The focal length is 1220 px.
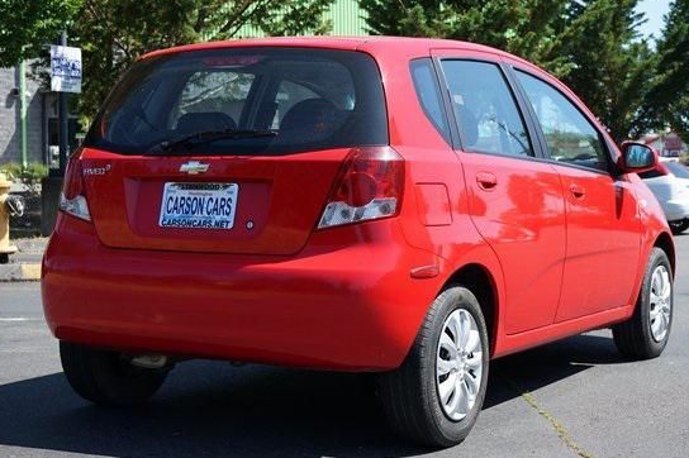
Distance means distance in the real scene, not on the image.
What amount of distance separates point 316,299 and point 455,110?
49.4 inches

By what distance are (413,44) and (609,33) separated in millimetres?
29911

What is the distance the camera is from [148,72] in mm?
5667

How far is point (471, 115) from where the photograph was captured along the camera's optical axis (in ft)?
18.5

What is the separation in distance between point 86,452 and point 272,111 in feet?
5.38

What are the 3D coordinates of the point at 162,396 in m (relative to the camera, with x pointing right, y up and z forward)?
(-0.93, -0.86, 6.29)

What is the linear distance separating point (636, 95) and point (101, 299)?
103 feet

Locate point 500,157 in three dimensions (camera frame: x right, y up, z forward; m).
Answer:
(0.73, 0.34, 5.73)

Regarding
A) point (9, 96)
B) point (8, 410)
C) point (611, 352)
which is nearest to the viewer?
point (8, 410)

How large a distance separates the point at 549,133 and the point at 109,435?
8.94 ft

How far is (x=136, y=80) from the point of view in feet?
18.6

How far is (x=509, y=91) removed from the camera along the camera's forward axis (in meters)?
6.18

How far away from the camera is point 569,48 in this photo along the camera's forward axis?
28662 millimetres

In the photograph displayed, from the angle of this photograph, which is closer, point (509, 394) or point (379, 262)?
point (379, 262)

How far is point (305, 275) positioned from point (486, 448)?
1139mm

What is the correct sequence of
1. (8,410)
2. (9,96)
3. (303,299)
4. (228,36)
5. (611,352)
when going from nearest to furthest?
(303,299) → (8,410) → (611,352) → (228,36) → (9,96)

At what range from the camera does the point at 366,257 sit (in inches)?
189

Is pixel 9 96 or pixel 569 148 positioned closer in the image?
pixel 569 148

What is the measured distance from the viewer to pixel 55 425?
5549 mm

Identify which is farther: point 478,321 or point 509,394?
point 509,394

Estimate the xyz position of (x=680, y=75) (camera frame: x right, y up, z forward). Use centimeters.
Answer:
(988, 452, 3582)

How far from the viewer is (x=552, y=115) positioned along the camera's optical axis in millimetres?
6569

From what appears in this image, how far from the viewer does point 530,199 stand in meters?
5.82
